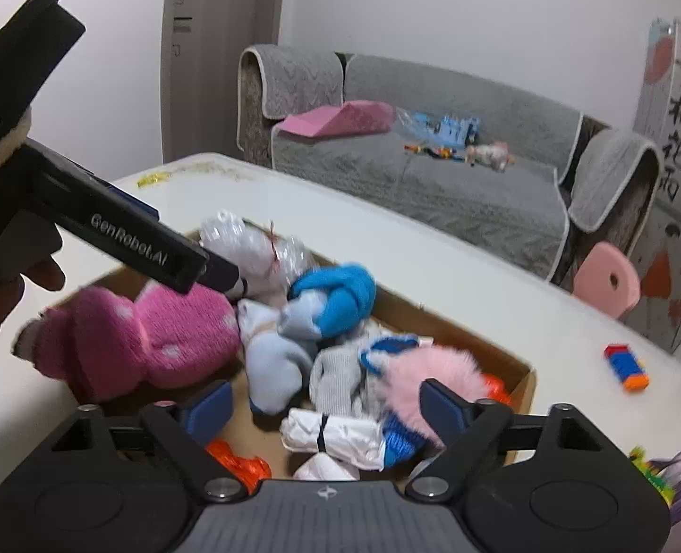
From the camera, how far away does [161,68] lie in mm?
1294

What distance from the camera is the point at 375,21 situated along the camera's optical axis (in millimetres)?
1514

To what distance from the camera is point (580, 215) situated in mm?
865

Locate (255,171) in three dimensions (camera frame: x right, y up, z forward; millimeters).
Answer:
(-158, 198, 629)

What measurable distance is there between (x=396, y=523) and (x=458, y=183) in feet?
3.702

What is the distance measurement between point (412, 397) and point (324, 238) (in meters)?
0.290

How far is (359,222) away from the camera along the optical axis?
1.618ft

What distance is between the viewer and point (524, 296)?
1.313ft

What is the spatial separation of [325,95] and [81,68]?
113.2 cm

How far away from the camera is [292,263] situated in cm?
27.9

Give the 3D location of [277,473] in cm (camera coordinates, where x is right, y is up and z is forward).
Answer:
(-3.8, -12.1, 19.1)

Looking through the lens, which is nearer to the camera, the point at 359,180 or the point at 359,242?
the point at 359,242

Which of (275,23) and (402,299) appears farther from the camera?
(275,23)

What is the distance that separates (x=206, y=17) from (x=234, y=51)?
0.306 m

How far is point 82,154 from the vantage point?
115.2 centimetres

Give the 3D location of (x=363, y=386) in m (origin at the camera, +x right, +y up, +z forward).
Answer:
(0.014, -0.066, 0.206)

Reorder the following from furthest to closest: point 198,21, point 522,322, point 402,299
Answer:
point 198,21 → point 522,322 → point 402,299

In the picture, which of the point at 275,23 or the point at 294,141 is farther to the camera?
the point at 275,23

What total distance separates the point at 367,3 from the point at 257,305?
195.0 cm

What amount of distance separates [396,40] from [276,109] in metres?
0.796

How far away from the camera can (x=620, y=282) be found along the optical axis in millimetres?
568

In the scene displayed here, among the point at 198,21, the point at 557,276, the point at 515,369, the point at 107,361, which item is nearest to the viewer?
the point at 107,361

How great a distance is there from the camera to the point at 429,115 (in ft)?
4.840
